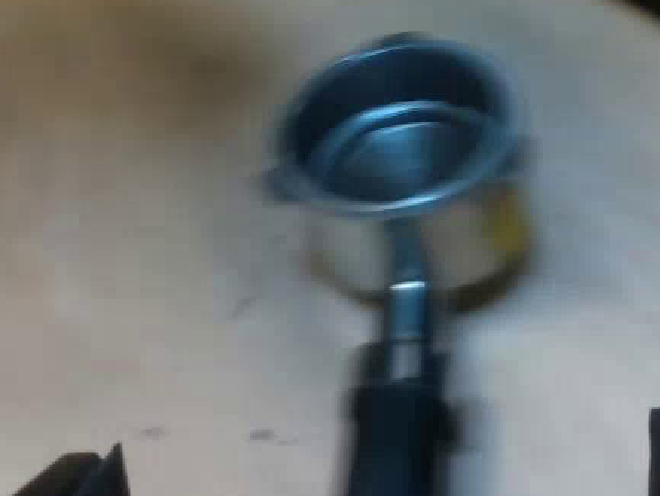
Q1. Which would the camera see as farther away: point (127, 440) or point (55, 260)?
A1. point (55, 260)

